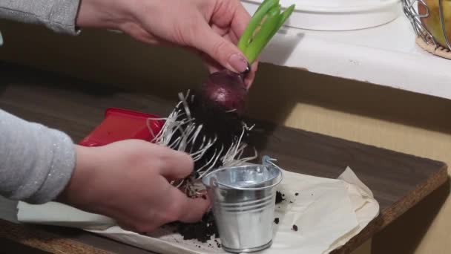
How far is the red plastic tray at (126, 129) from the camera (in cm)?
132.4
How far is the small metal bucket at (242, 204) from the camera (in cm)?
113.5
